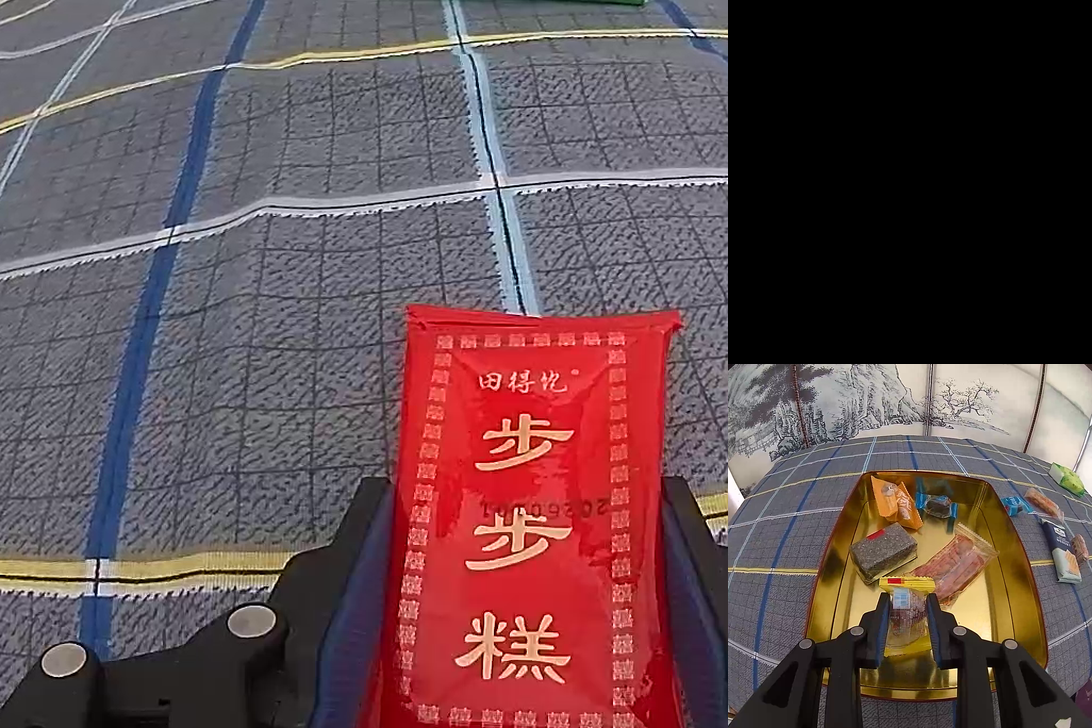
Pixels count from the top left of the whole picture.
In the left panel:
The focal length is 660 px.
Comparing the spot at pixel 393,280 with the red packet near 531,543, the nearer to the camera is the red packet near 531,543.
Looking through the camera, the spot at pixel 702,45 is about 22.8 cm away.
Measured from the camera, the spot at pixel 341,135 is 21.9 cm away.
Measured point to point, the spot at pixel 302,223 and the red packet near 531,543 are 12.3 cm apart.
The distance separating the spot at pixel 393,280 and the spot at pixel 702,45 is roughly 18.4 cm.
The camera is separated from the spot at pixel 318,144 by 21.8 cm.
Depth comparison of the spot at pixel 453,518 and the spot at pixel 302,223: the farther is the spot at pixel 302,223.
